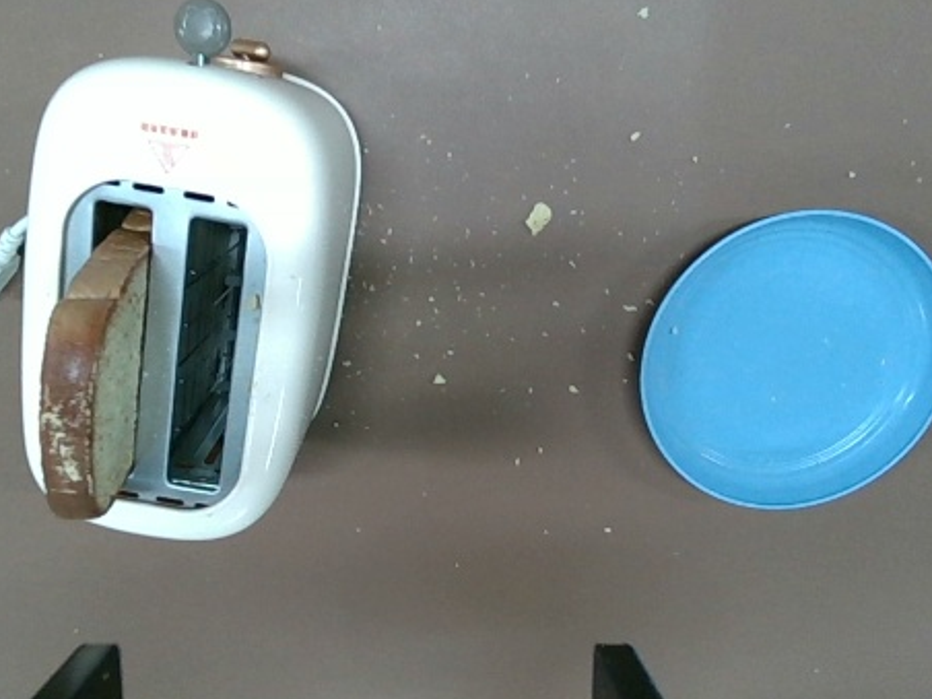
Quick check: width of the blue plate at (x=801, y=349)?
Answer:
It measures about 20.0 cm.
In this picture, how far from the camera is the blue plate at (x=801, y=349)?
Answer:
It's about 51.8 cm away.
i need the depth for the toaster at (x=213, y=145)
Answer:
Maybe 32.8 cm.
